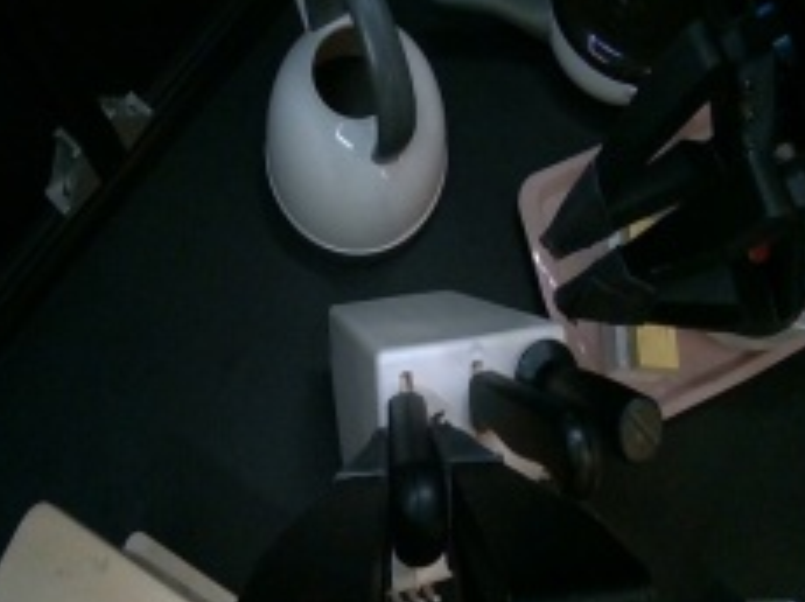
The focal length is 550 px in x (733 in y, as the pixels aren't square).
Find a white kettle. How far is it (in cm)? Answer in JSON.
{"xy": [386, 131], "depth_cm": 29.7}
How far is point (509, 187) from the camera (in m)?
0.391
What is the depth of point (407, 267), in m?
0.374
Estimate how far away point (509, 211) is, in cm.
38.7
